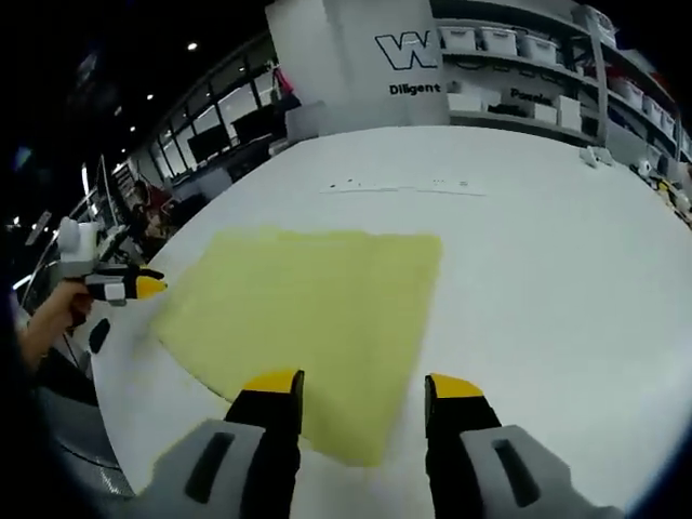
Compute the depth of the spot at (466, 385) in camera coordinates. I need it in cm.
8.5
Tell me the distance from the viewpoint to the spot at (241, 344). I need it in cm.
18.6
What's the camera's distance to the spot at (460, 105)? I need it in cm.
130.7
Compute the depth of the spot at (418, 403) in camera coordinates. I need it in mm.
126
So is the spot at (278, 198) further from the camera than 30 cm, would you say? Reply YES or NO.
YES.
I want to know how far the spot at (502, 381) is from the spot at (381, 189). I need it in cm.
31.6
